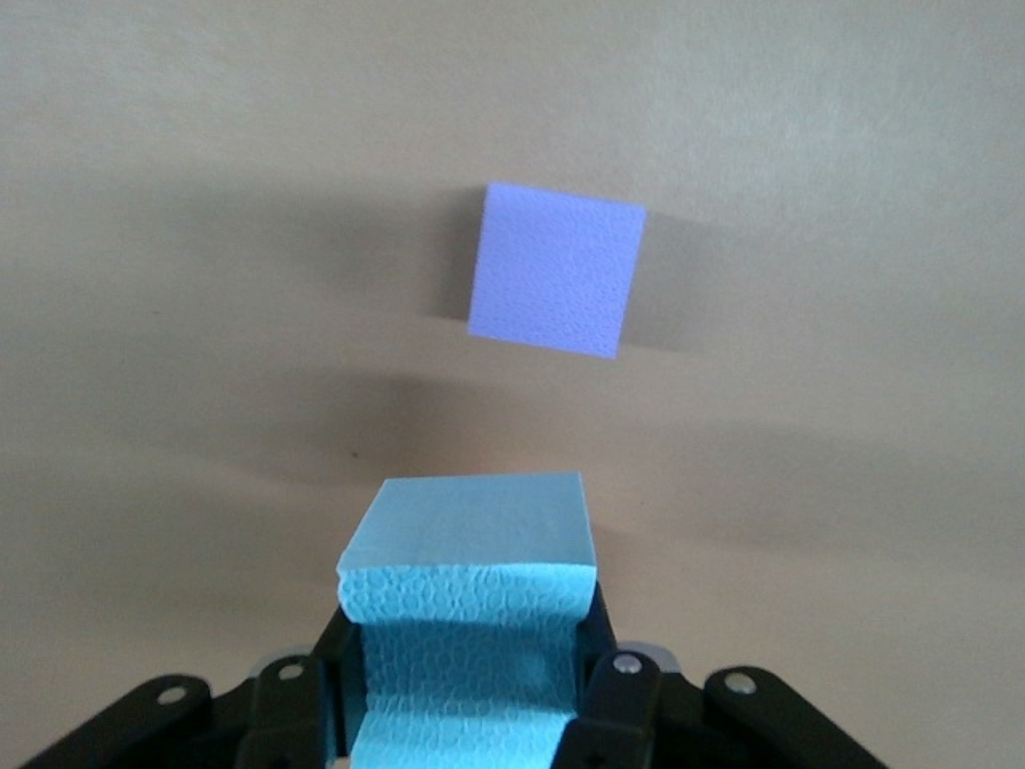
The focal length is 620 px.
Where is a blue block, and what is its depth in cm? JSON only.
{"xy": [468, 572], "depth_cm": 13.5}
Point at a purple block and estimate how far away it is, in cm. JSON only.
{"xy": [556, 255], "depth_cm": 23.8}
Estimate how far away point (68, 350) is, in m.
0.332
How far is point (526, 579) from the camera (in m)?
0.134
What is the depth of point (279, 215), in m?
0.300
